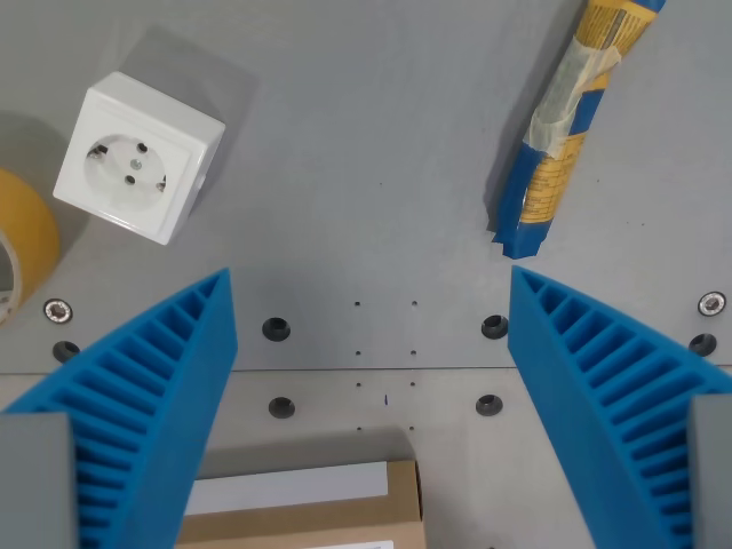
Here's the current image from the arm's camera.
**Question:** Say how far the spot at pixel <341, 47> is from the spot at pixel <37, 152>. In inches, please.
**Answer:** 7.1 in

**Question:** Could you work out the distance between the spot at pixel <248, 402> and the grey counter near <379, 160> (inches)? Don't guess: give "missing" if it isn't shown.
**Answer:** 7.4 in

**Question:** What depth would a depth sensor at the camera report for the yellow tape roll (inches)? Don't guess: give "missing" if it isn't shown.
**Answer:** 14.8 in

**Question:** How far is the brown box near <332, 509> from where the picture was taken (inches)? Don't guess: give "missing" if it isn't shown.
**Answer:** 17.6 in

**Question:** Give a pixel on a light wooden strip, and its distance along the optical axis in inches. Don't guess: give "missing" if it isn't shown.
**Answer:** missing

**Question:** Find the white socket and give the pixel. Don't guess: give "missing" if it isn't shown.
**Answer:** <140, 157>

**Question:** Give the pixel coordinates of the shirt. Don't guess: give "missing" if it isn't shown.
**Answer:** missing

